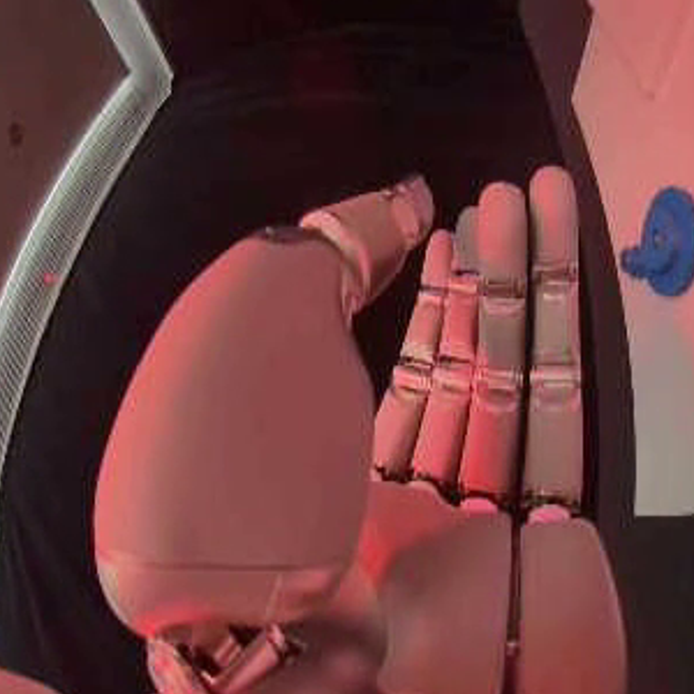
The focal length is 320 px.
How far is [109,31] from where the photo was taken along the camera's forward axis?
42.20 inches

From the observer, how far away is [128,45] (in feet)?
3.880

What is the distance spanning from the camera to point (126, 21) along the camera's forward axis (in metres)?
1.133

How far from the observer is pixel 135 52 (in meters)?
1.229

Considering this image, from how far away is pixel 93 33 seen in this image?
3.277ft
